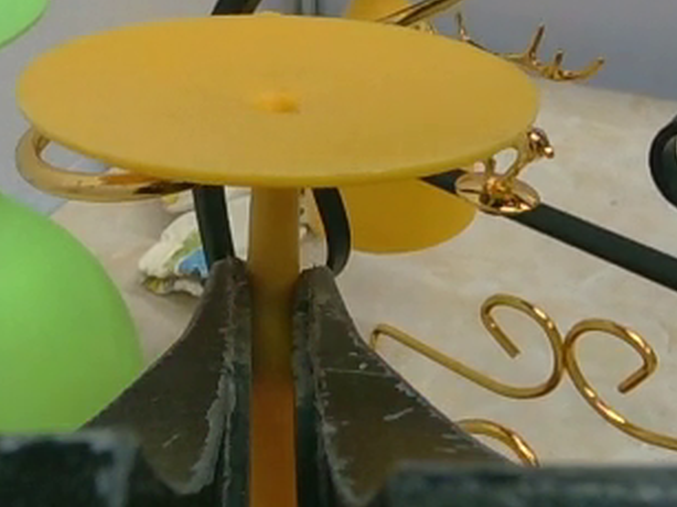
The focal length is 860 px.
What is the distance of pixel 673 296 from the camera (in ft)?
1.696

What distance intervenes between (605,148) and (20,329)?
510 mm

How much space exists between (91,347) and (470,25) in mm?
638

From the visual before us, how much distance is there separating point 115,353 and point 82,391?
17 mm

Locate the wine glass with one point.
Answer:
(278, 100)

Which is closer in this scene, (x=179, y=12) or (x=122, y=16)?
(x=122, y=16)

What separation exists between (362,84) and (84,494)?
102 mm

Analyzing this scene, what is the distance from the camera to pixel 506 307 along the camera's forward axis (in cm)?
50.9

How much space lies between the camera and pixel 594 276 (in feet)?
1.747

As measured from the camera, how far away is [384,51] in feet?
0.467

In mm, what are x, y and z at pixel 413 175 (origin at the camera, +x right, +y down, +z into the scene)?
(9, -9, 102)

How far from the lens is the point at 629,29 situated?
0.754 m

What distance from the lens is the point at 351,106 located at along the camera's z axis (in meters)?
0.121

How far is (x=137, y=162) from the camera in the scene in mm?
99

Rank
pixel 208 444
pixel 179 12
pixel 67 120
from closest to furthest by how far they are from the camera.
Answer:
1. pixel 208 444
2. pixel 67 120
3. pixel 179 12

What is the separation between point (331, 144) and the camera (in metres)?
0.108

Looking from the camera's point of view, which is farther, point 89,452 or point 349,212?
point 349,212

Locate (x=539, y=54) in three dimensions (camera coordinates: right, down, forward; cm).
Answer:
(18.6, -18.6, 80.2)
